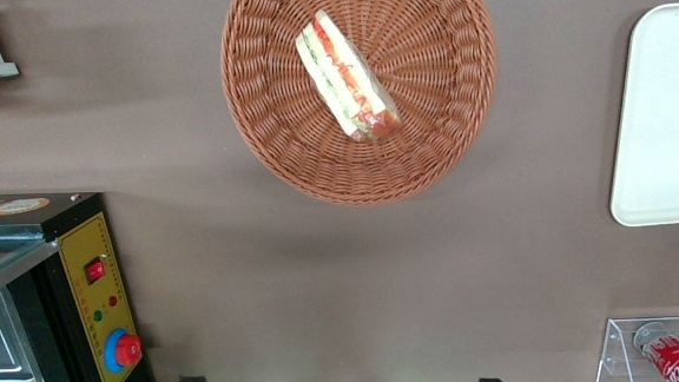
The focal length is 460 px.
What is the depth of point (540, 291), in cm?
65.5
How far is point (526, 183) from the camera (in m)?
0.59
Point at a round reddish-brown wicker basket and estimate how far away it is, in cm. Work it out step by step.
Position in the image: (271, 125)
Edges: (222, 77), (494, 77)
Span in pixels = 494 − 222 = 272 px
Actual span ≈ 29.1 cm
Depth = focal length × actual span / span in pixels = 460 × 29.1 / 272 = 49.2 cm
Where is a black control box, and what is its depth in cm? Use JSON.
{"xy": [101, 315], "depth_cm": 58.3}
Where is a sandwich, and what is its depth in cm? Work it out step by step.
Position in the image: (345, 79)
Edges: (321, 95), (365, 64)
Span in pixels = √((365 − 321)² + (95 − 64)²) = 54 px
Actual span ≈ 5.3 cm
Depth = focal length × actual span / span in pixels = 460 × 5.3 / 54 = 45.1 cm
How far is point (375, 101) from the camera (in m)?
0.43
